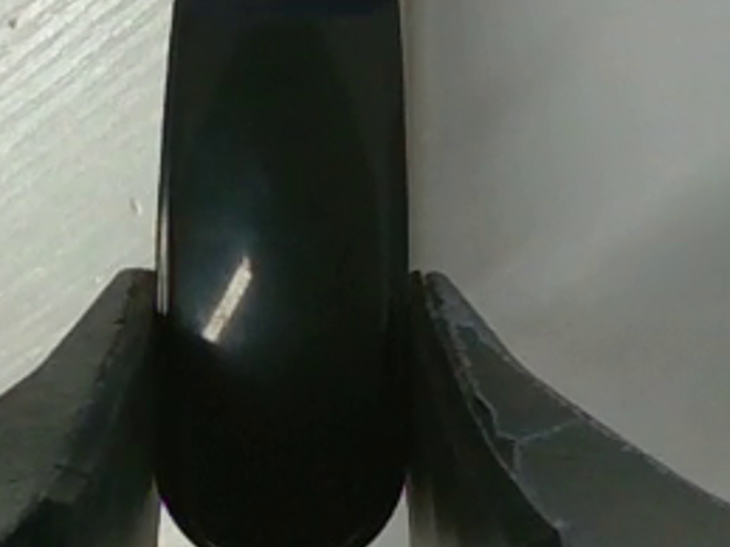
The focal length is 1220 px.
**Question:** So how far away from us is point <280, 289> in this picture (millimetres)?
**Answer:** 129

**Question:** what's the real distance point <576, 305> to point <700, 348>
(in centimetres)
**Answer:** 1.9

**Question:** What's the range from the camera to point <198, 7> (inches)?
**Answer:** 5.2

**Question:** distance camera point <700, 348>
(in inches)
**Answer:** 7.4

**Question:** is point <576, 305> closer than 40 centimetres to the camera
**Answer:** yes

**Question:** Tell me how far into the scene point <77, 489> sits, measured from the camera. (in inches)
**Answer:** 3.2

